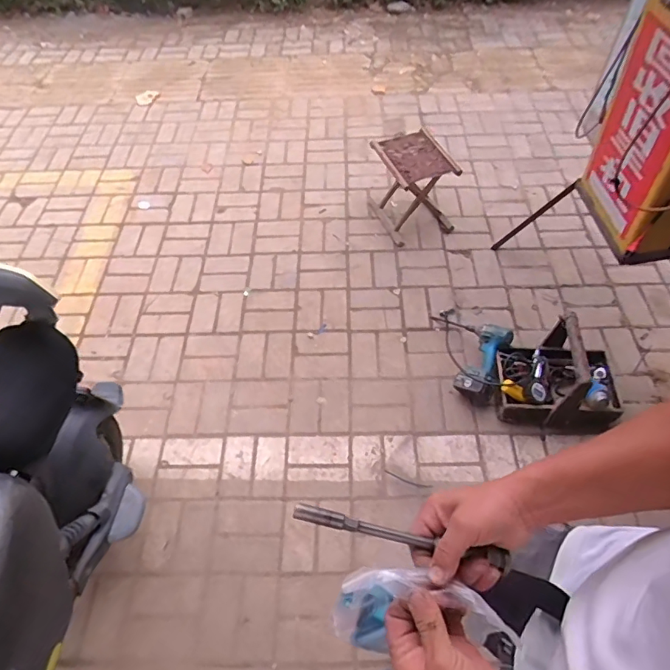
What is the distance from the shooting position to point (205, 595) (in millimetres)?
1257

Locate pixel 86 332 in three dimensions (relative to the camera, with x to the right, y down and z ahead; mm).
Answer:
(-897, -8, 1726)

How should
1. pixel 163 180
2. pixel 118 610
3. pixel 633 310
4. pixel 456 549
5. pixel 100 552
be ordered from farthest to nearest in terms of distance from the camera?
pixel 163 180 > pixel 633 310 > pixel 118 610 > pixel 100 552 > pixel 456 549

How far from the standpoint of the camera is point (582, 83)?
7.531 ft

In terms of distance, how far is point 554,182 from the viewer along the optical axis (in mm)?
1994

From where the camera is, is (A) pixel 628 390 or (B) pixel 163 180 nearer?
(A) pixel 628 390

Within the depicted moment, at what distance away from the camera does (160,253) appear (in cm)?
194.1

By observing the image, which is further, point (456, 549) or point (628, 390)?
point (628, 390)

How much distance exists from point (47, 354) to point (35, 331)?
5.4cm

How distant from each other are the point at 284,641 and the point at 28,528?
690mm

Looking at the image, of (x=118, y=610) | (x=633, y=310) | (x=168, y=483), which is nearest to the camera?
(x=118, y=610)

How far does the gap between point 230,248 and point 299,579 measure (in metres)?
1.25

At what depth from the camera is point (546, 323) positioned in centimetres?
164.9

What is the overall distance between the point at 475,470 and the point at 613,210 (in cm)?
82.0

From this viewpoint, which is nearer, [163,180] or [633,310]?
[633,310]

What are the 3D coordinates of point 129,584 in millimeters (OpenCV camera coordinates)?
(-542, 657, 1258)

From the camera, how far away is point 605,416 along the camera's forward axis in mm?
1442

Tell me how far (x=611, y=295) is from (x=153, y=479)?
5.417ft

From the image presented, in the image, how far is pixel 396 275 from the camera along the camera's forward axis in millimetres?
1807

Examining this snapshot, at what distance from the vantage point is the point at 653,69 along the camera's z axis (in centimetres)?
111.4

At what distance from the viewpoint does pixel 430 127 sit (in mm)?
2204

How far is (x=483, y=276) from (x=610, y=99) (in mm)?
665

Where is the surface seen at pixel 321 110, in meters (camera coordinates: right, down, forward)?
(-0.067, -1.100, 2.344)
